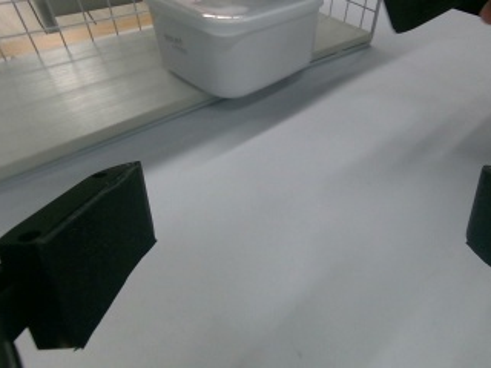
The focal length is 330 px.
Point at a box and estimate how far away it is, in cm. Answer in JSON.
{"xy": [235, 43], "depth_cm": 23.1}
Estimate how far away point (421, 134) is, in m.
0.280
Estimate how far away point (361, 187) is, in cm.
22.9
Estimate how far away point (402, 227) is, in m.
0.206
